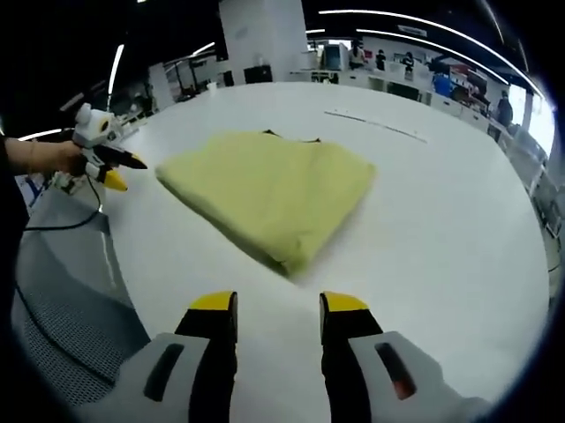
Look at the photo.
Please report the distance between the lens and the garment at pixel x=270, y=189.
23.9 centimeters.
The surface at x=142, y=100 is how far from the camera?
368.0 centimeters.
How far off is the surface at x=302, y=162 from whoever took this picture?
26.5 centimeters.
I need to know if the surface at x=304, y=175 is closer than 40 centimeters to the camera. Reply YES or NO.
YES.
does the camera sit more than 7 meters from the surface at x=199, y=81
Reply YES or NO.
NO.
